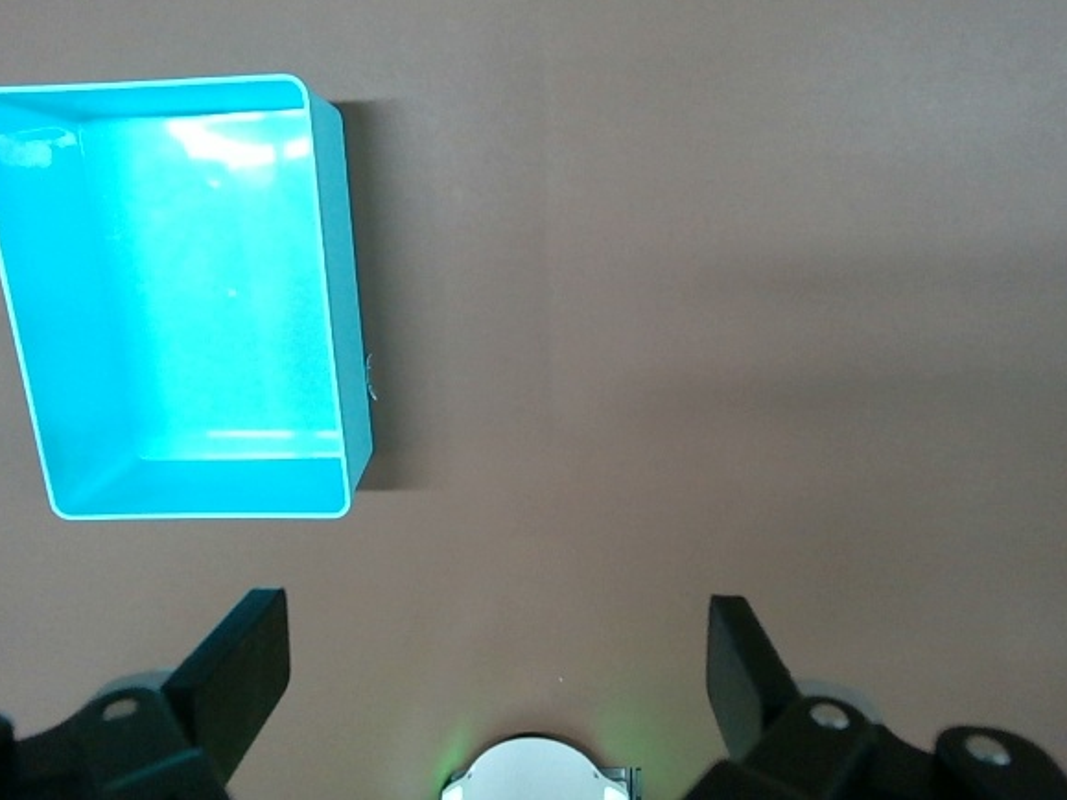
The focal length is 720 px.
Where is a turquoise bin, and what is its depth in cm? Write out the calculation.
Position in the image: (334, 284)
Endpoints: (150, 82), (192, 519)
Size in the image = √((192 − 150)² + (519 − 82)²) = 439 px
Physical size ≈ 32.2 cm
Distance = focal length × physical size ÷ size in the image = 720 × 32.2 ÷ 439 = 52.8 cm
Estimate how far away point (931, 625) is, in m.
0.661
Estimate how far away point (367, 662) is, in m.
0.693
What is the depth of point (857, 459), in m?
0.624
